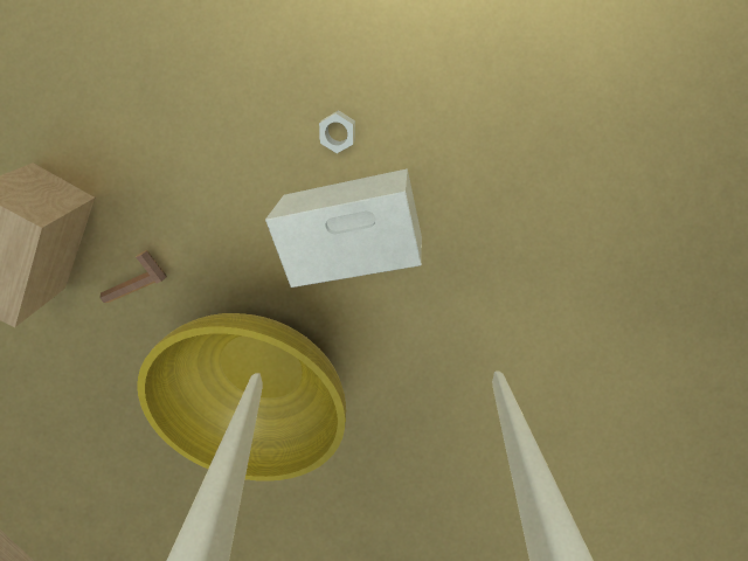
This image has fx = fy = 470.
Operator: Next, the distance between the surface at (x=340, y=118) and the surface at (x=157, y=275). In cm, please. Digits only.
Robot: 14.4
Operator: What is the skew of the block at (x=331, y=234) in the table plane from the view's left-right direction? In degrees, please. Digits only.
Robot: 14
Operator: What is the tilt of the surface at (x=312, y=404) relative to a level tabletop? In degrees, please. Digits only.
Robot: 37
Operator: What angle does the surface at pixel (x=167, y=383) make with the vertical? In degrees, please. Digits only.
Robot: 28
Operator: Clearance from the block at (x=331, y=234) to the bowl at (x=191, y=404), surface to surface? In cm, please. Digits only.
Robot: 2.8
